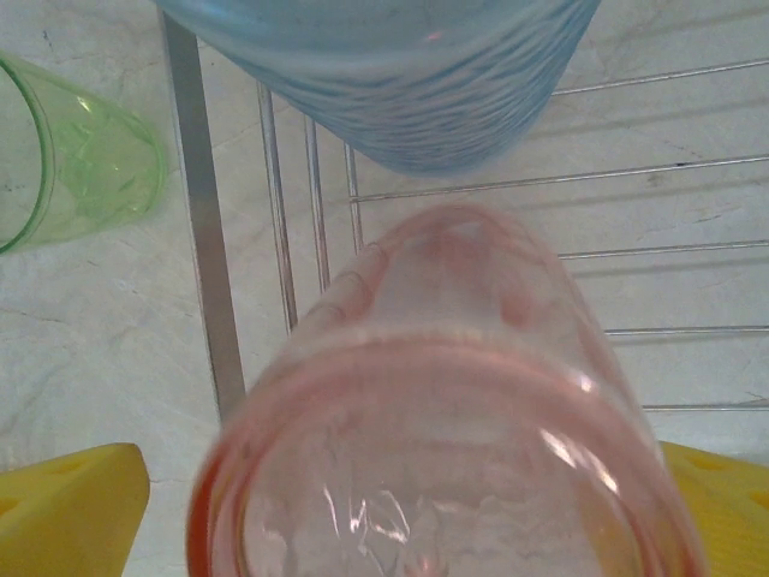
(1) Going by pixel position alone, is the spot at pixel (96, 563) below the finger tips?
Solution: Yes.
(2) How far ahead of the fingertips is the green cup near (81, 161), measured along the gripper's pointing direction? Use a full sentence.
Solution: Depth-wise, along the approach, the green cup near (81, 161) lies in front of the fingers by 10 centimetres.
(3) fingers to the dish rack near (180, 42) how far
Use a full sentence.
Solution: The separation between the fingertips and the dish rack near (180, 42) measures 21 centimetres.
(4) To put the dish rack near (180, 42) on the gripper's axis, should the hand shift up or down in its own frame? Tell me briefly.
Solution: Shift up.
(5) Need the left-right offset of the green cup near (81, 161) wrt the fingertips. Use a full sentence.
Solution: The left-right offset of the green cup near (81, 161) with respect to the end effector is 10 centimetres left.
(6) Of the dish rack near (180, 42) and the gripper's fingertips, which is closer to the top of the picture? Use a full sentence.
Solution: The dish rack near (180, 42) is closer to the top edge than the gripper's fingertips.
